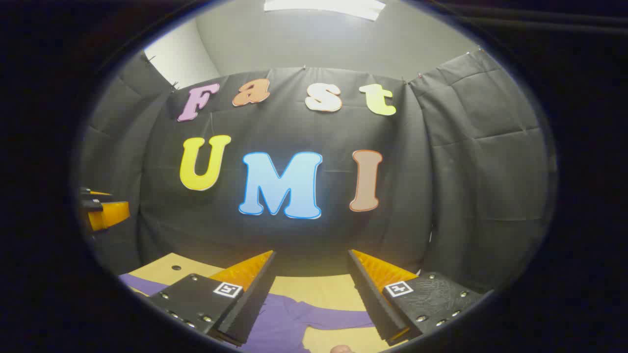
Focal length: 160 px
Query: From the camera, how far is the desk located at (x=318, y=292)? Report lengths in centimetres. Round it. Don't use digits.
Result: forty-seven centimetres
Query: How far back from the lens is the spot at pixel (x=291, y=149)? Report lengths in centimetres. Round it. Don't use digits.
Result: seventy centimetres
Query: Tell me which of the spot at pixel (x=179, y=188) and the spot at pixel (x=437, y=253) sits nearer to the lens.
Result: the spot at pixel (x=437, y=253)
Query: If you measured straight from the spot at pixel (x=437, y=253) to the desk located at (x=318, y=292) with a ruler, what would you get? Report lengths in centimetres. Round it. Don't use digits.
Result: fifty-eight centimetres
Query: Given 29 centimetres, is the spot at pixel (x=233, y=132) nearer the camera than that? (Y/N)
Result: N
